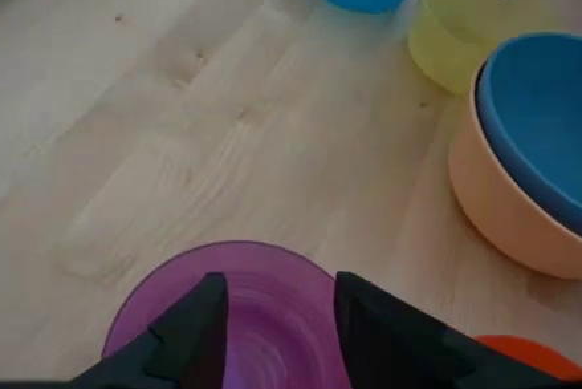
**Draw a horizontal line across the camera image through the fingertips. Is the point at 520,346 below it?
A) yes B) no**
A)

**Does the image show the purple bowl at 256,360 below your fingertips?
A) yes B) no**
A)

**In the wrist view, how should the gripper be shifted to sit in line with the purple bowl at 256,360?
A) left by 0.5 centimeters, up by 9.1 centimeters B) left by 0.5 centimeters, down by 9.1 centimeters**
B)

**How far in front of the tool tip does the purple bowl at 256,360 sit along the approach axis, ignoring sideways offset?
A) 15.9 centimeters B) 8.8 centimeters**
B)

